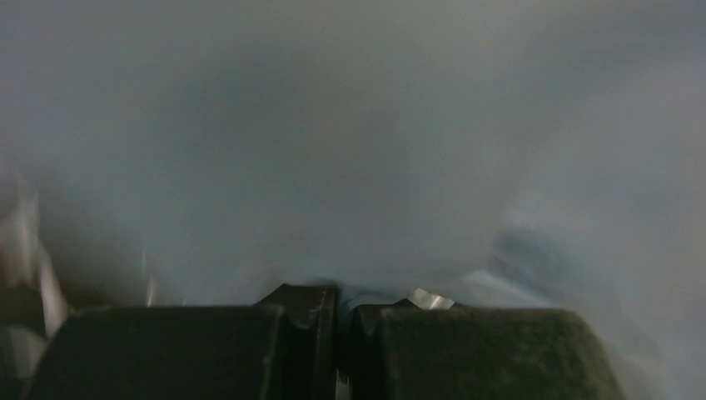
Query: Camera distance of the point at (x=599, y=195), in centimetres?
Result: 21.8 cm
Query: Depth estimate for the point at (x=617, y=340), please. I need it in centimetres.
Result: 20.5 cm
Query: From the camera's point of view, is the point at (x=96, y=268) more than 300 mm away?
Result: No
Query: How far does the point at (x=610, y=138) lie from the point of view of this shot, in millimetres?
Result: 218 mm
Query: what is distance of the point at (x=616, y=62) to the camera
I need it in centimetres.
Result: 21.4 cm
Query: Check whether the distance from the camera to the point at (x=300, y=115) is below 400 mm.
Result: Yes
